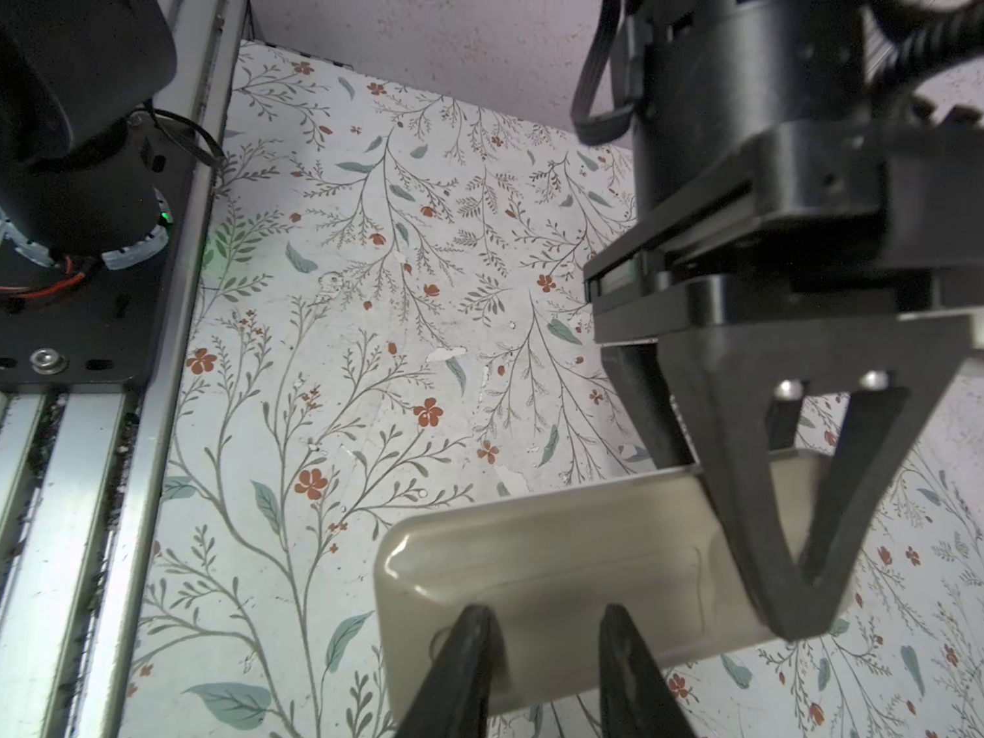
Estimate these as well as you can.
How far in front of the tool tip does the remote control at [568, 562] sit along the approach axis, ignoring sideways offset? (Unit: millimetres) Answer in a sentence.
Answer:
The forward distance from the fingertips along the approach axis to the remote control at [568, 562] is 12 mm.
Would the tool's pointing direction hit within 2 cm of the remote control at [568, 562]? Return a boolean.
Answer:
true
